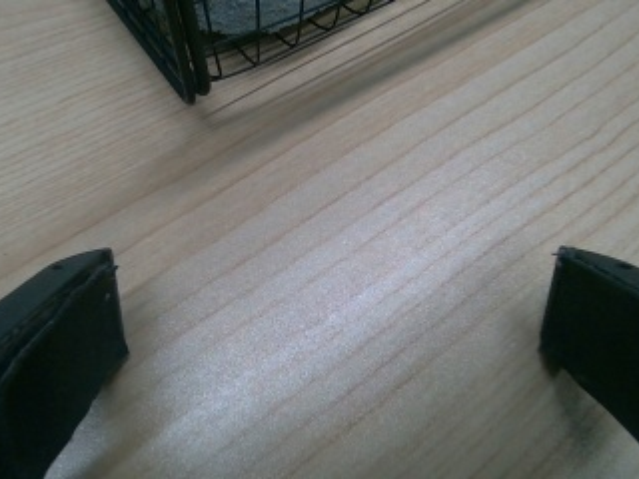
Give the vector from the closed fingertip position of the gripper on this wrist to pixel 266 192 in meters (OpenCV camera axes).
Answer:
(-0.015, -0.020, 0.002)

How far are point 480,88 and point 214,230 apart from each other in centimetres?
9.2

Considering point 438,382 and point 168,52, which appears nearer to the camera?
point 438,382

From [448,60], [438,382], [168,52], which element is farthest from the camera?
[448,60]

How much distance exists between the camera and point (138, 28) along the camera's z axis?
0.132 m

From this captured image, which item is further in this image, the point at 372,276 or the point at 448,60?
the point at 448,60

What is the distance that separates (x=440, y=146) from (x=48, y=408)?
0.365ft

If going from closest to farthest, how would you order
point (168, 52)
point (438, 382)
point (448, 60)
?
point (438, 382)
point (168, 52)
point (448, 60)

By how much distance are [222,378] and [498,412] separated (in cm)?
5.9

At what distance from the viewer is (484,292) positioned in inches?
4.20

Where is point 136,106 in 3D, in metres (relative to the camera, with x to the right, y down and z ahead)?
(-0.056, -0.040, 0.127)

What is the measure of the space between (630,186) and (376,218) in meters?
0.070

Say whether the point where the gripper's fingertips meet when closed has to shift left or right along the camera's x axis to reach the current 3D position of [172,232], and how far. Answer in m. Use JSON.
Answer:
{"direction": "left", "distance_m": 0.038}

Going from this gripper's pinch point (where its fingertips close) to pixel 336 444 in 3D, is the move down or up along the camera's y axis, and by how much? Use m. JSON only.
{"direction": "down", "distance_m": 0.035}

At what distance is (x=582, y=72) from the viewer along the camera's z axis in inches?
5.60

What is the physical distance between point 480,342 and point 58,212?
110 mm

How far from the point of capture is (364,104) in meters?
0.132

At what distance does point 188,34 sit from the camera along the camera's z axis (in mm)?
107

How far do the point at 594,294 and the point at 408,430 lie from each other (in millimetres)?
44

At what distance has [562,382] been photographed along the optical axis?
98mm

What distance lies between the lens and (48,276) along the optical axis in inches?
2.65

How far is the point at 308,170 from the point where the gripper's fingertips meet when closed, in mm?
28

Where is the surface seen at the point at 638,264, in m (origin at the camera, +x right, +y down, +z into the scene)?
(0.078, 0.006, 0.112)

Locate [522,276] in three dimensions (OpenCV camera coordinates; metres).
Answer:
(0.049, 0.009, 0.109)

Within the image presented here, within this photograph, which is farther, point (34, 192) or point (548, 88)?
point (548, 88)

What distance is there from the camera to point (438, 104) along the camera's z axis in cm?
13.3

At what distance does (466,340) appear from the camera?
0.101 m
